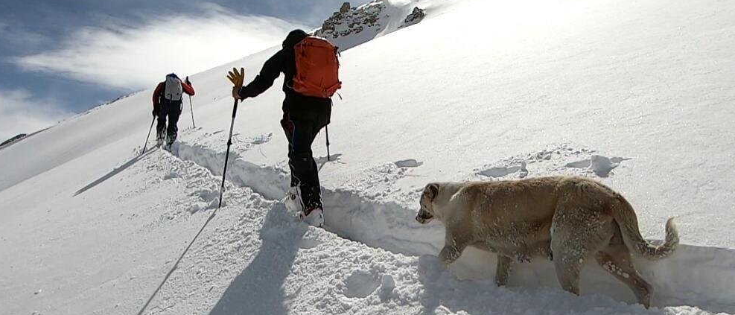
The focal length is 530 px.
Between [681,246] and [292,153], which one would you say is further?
[292,153]

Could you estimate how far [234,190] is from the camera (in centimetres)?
728

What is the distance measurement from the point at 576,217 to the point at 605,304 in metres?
0.56

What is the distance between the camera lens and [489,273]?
4280mm

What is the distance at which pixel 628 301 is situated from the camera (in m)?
3.49

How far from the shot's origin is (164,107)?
1388 cm

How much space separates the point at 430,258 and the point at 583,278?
110cm

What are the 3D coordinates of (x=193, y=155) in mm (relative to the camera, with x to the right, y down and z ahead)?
(-3375, -36, 10369)

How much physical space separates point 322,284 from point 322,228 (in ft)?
3.67

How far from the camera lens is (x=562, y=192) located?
358 cm

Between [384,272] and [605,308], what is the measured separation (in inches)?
63.4

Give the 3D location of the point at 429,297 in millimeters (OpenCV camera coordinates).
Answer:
(424, 967, 3658)

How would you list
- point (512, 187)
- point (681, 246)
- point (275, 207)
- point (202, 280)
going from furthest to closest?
point (275, 207) → point (202, 280) → point (512, 187) → point (681, 246)

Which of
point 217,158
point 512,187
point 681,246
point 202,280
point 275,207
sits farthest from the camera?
point 217,158

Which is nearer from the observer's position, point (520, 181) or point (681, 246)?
point (681, 246)

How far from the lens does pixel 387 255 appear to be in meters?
4.38

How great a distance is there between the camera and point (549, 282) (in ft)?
12.7

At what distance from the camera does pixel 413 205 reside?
4.86 meters

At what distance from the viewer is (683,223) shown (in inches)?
135

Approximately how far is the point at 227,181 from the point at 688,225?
6085 mm

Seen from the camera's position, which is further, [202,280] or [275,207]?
[275,207]

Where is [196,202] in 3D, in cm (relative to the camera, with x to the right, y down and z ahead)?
(-235, 62, 733)

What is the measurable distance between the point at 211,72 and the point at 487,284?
1893 inches
